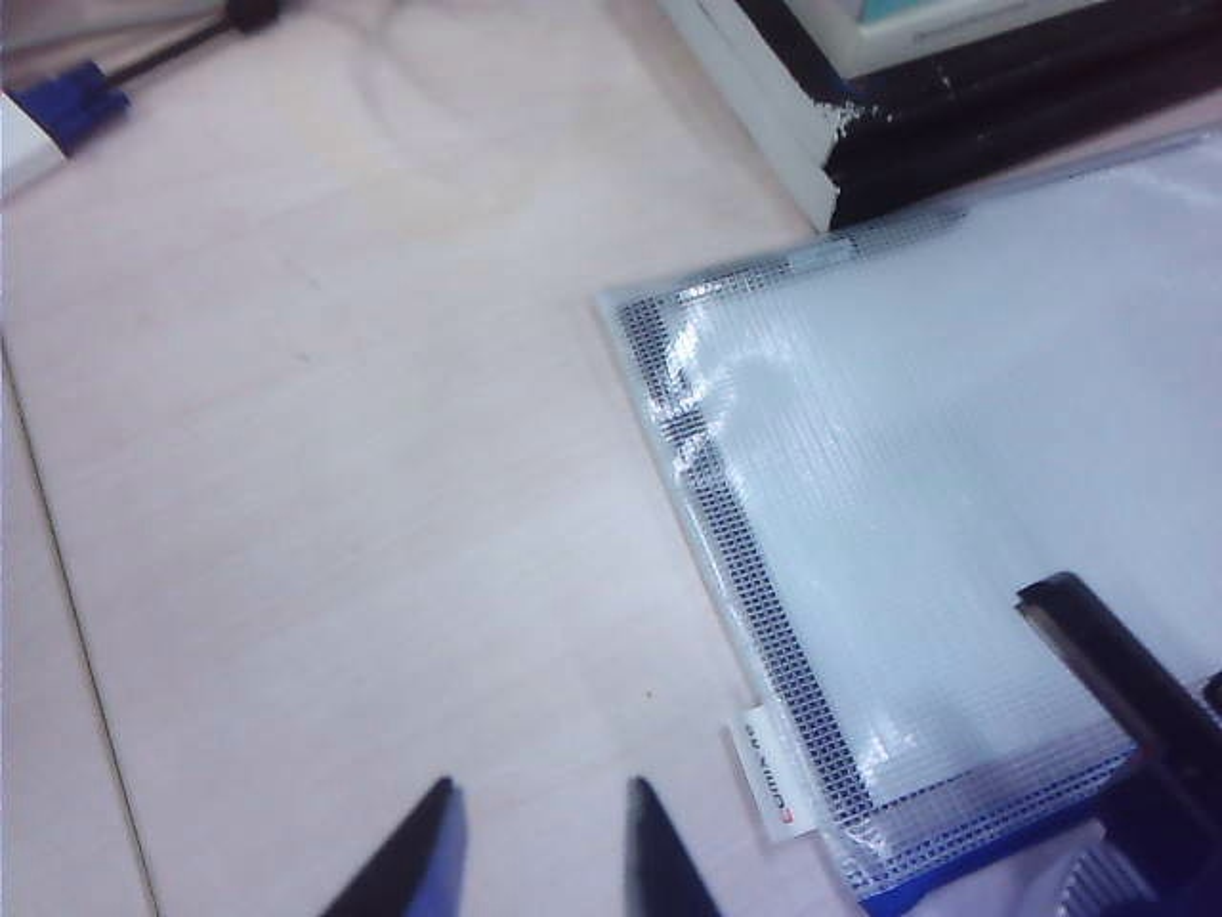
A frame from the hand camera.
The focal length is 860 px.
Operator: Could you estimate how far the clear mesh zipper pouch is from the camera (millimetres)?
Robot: Around 334 mm.
